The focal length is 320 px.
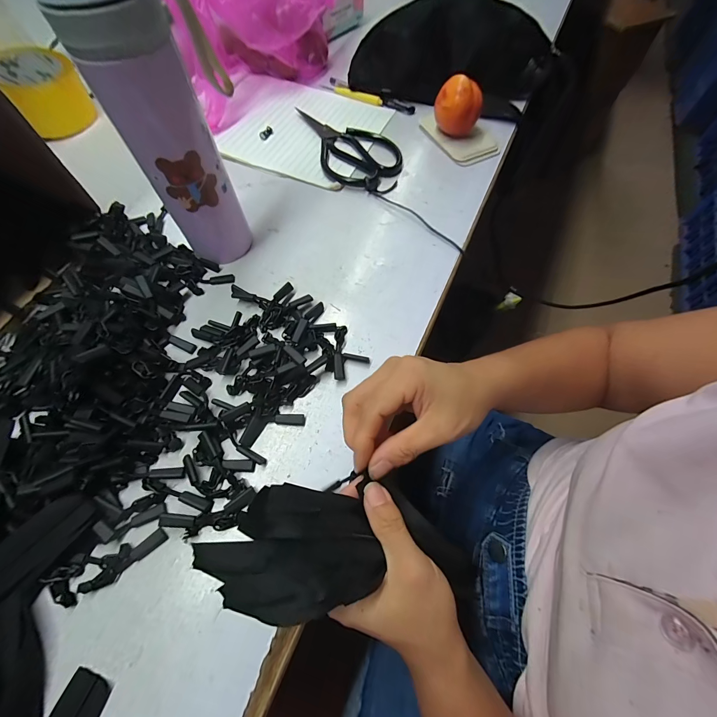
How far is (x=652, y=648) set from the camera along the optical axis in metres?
0.15

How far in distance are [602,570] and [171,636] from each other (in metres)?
0.27

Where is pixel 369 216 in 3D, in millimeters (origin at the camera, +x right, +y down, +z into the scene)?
(13, -165, 375)

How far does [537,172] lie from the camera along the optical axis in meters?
1.71

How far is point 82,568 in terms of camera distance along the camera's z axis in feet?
0.74

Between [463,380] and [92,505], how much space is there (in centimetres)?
27.4

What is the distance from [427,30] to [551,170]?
5.584ft

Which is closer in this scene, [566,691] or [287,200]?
[566,691]

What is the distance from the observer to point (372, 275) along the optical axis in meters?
0.34

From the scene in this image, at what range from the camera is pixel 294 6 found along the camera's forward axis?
0.41 meters

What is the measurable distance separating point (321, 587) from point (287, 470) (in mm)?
105

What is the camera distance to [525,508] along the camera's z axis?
28.8cm

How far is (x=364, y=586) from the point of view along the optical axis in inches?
6.71

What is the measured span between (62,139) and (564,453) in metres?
0.73

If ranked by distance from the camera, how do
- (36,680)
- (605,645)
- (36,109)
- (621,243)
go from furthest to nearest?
(621,243), (36,109), (36,680), (605,645)

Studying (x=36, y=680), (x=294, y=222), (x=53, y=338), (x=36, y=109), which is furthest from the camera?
(x=36, y=109)

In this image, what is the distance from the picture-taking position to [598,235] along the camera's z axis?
1.66 m

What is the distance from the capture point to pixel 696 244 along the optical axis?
51.19 inches

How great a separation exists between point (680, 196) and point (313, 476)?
220.8cm

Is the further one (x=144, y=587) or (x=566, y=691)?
(x=144, y=587)

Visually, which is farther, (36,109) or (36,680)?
(36,109)

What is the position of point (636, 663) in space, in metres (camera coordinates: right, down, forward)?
(0.133, 0.146, 0.155)

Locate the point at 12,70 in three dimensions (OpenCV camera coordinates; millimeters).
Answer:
(-454, -379, 424)
